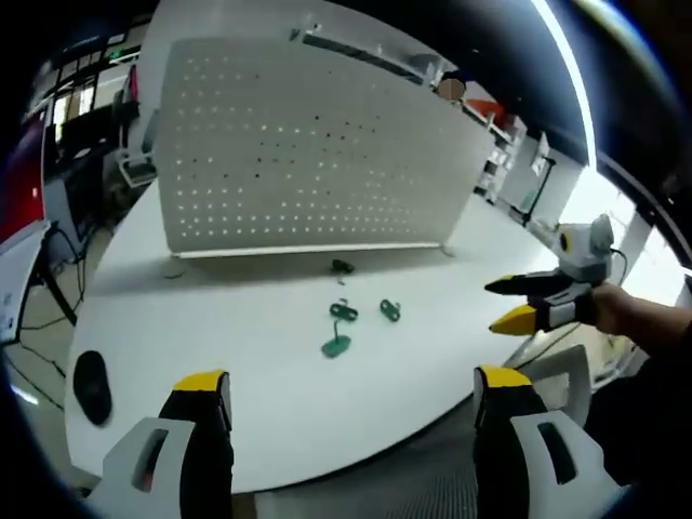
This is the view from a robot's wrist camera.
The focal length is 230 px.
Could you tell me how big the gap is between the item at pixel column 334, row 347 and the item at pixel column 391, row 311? around 0.087 metres
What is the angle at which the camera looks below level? around 35°
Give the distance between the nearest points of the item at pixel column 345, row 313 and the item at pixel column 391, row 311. around 0.052 metres
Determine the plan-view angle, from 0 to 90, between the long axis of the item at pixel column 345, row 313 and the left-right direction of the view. around 11°
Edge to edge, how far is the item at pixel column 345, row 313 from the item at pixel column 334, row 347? around 0.034 metres
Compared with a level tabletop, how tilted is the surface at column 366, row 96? around 90°
